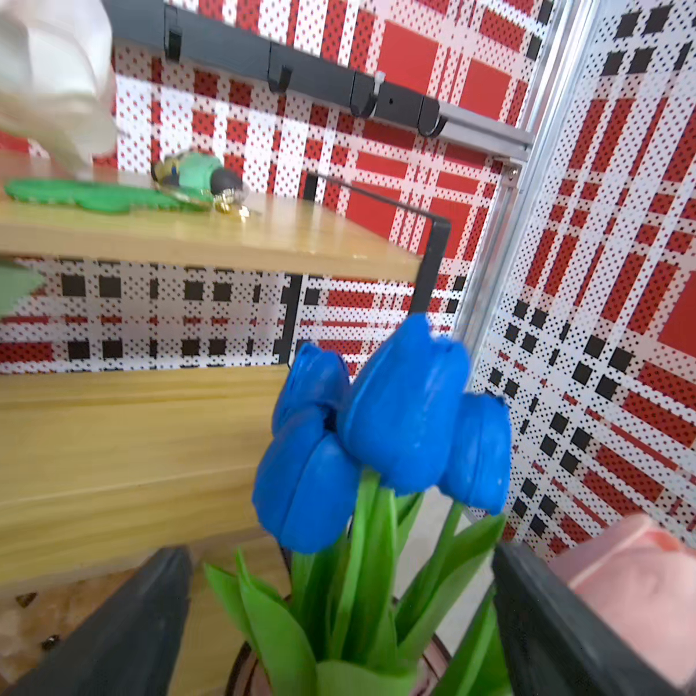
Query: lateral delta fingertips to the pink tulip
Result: right by 0.07 m
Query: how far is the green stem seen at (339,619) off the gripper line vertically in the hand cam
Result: down by 0.05 m
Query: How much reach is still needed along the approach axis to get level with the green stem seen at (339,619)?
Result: 0.02 m
